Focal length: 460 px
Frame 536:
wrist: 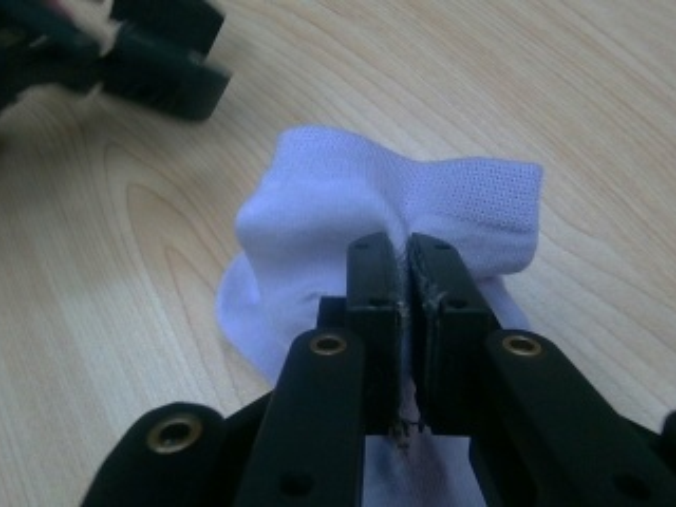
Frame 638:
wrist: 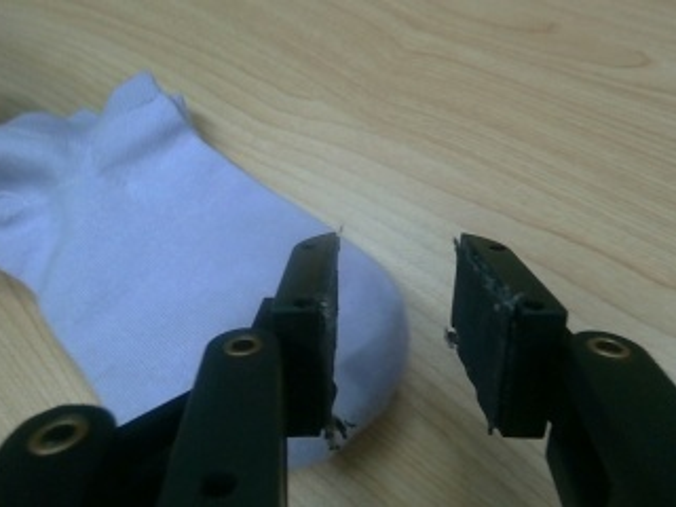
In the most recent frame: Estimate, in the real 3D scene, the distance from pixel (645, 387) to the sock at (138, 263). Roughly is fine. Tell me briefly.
About 15 centimeters, straight-line.
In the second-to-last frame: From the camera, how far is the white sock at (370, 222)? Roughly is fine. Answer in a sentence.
The white sock at (370, 222) sits about 10 centimeters away.
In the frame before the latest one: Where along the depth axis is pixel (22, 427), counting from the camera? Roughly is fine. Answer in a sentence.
I'd estimate 16 centimeters.
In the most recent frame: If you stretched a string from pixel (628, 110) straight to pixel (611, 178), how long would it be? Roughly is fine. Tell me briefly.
~4 centimeters
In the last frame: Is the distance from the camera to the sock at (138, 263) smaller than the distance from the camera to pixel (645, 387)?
no
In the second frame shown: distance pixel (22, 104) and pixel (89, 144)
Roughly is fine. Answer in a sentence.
It comes to 8 centimeters.
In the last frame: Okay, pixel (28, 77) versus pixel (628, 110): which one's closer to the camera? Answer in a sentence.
That would be pixel (628, 110).
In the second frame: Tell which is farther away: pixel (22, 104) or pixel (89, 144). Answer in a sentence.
That would be pixel (22, 104).
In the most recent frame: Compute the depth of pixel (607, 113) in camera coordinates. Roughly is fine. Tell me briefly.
Looks like 18 centimeters.
